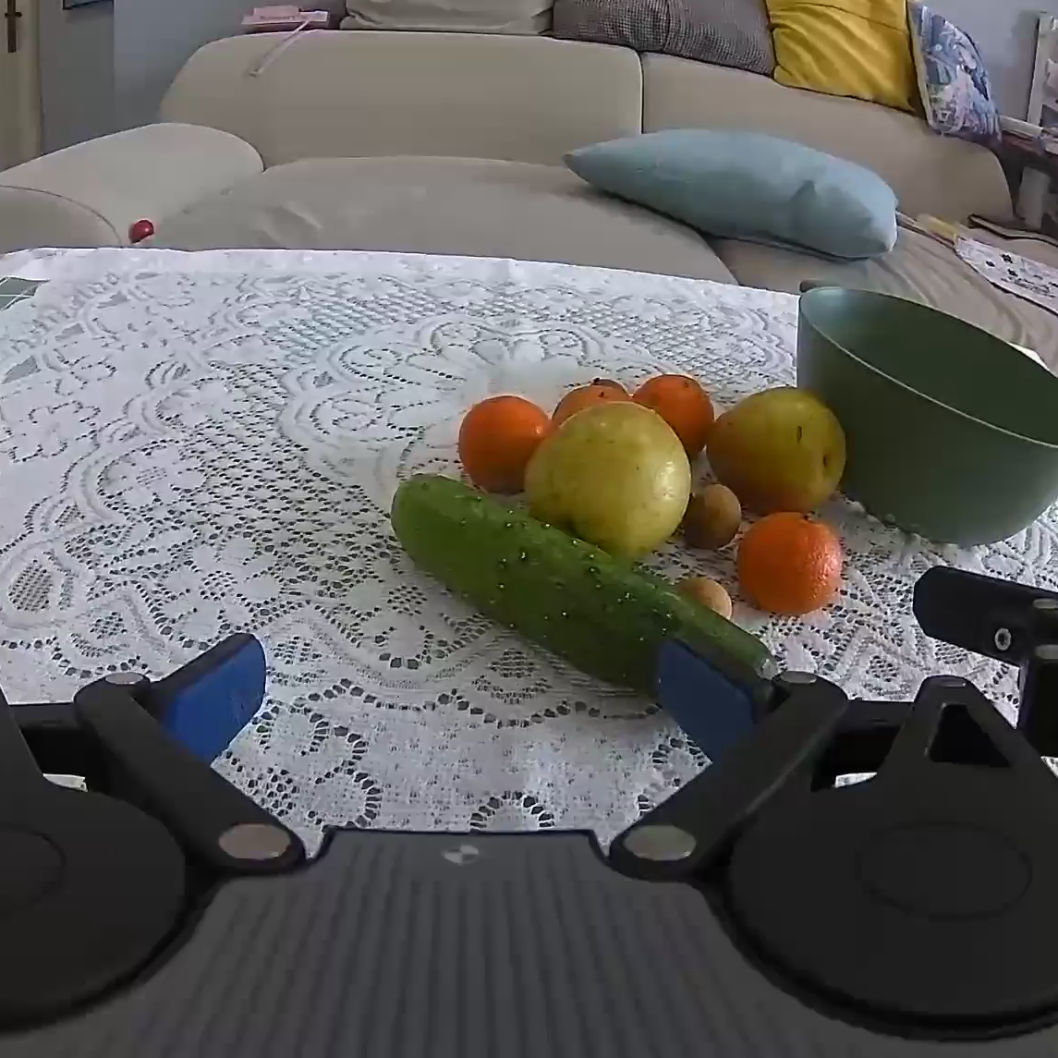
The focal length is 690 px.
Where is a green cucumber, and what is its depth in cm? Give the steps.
Pixel: (547, 571)
Endpoints: (550, 648), (600, 550)
Span in pixels = sqrt((600 - 550)^2 + (648 - 550)^2) = 110 px
Actual span: about 3.7 cm
Depth = focal length * actual span / span in pixels = 690 * 3.7 / 110 = 23.2 cm
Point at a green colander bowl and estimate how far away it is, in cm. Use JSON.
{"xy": [945, 434], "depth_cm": 24.5}
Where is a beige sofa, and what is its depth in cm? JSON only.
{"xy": [419, 111], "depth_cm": 121.4}
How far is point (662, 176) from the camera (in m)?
0.814
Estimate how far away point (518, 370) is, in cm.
42.6
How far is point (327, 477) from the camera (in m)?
0.324
